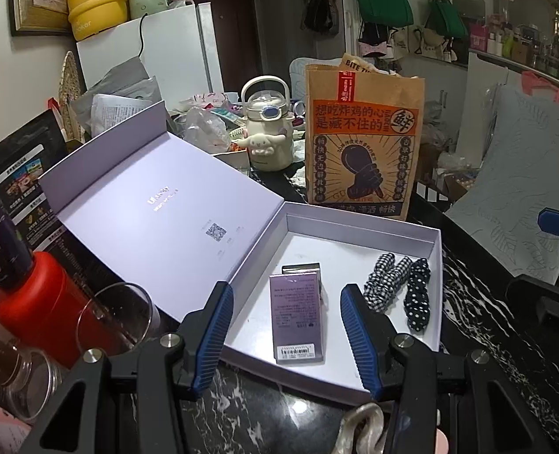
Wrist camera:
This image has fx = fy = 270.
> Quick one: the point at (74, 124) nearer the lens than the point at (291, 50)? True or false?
True.
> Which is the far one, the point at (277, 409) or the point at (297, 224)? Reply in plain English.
Between the point at (277, 409) and the point at (297, 224), the object deeper in the scene is the point at (297, 224).
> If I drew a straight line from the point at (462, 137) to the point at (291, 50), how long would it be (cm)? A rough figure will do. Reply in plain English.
The real-world distance between the point at (462, 137) and the point at (291, 50) is approximately 206 cm.
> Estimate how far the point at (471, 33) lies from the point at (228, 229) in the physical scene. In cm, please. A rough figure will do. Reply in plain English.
In the real scene, the point at (228, 229) and the point at (471, 33) are separated by 183 cm, point to point.
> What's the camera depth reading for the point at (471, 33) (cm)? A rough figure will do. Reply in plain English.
The distance between the camera and the point at (471, 33) comes out to 100 cm.
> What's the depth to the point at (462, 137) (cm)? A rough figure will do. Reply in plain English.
From the lens, the point at (462, 137) is about 141 cm away.
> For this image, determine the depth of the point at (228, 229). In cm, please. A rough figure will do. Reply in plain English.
The camera sees the point at (228, 229) at a depth of 32 cm.
